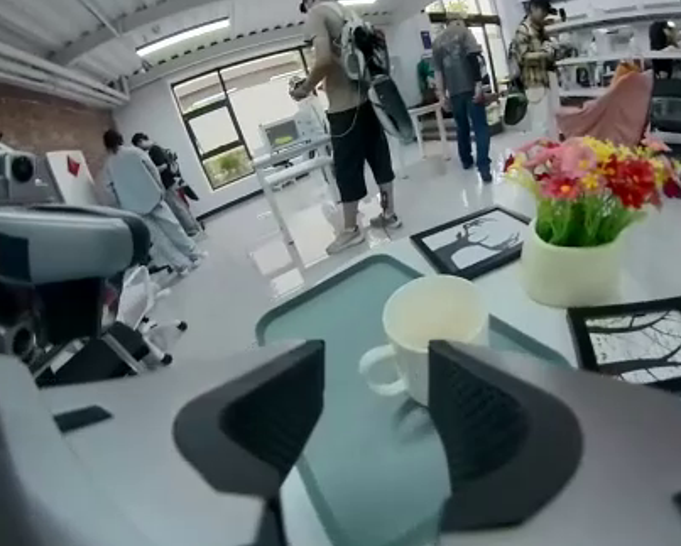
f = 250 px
Can you tell me which is farther away, the spot at (431,137) or the spot at (438,76)?
A) the spot at (431,137)
B) the spot at (438,76)
-> A
Can you tell how far the spot at (218,181) is from the camera?
A) 749 cm
B) 430 cm
C) 247 cm
D) 1303 cm
-> B
What's the range from the camera to the spot at (441,141)?
A) 274 cm
B) 1153 cm
C) 133 cm
D) 562 cm
-> A
In this picture, how far from the camera is the spot at (536,41)?
A) 239 cm
B) 113 cm
-> B
Could you work out the distance between the spot at (413,66) and the spot at (431,137)?
A) 105 cm
B) 202 cm
-> B
Tell me the distance between the camera and the spot at (563,181).
A) 2 cm
B) 15 cm
C) 8 cm
D) 4 cm
-> B
